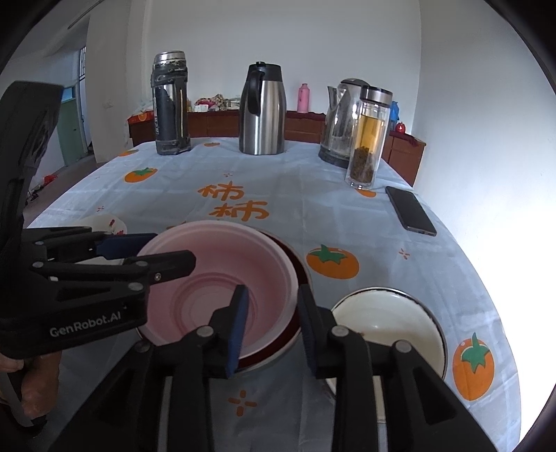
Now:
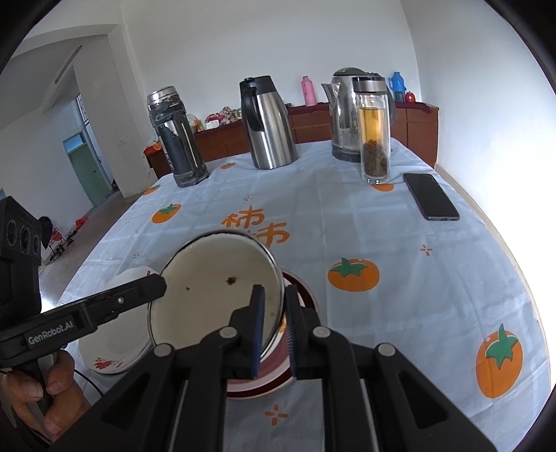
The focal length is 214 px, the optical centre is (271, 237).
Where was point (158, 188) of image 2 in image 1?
[136, 152]
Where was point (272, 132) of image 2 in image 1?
[267, 120]
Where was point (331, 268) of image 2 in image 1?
[310, 252]
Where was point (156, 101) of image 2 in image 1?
[163, 61]
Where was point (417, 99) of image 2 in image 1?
[407, 131]
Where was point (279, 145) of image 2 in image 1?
[269, 134]
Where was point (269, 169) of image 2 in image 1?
[254, 154]
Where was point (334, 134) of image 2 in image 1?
[326, 137]
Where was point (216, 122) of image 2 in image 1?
[206, 106]
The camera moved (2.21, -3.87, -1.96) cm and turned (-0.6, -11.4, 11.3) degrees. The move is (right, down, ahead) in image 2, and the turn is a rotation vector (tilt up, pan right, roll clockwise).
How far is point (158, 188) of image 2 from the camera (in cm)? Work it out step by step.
In image 1: (136, 152)
Lens distortion: too large to triangulate
Depth by eye ≈ 72.2 cm
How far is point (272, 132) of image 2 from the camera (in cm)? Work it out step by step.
In image 1: (267, 120)
Lens distortion: too large to triangulate
Depth by eye ≈ 50.1 cm
